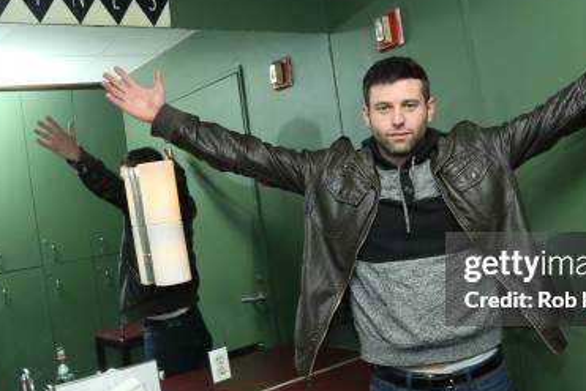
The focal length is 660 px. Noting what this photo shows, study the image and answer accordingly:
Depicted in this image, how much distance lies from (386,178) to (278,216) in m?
0.88

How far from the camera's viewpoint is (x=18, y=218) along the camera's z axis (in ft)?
7.22

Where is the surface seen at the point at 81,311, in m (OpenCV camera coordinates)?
(-0.68, 0.38, 2.26)

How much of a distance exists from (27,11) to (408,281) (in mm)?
1571

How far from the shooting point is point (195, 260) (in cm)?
249

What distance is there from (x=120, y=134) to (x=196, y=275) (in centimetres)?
58

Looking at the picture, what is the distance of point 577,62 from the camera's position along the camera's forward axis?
6.79 feet

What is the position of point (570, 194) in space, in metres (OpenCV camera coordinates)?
(0.94, 0.00, 2.18)

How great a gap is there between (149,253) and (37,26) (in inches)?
34.3

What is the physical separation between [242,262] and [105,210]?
60 cm

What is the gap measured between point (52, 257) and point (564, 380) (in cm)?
179

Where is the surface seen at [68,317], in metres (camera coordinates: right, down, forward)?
(-0.72, 0.39, 2.24)

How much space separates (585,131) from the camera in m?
2.11

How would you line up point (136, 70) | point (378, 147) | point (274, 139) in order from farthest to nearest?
point (274, 139), point (136, 70), point (378, 147)

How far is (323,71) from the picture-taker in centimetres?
308

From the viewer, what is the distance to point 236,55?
2.84 metres

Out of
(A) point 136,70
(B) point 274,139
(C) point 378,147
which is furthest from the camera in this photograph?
(B) point 274,139

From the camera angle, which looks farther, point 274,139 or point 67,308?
point 274,139

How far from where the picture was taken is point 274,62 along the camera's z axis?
300 cm

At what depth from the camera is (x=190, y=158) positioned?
251 cm

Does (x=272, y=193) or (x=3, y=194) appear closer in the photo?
(x=3, y=194)

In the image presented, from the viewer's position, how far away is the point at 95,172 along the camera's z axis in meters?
2.33
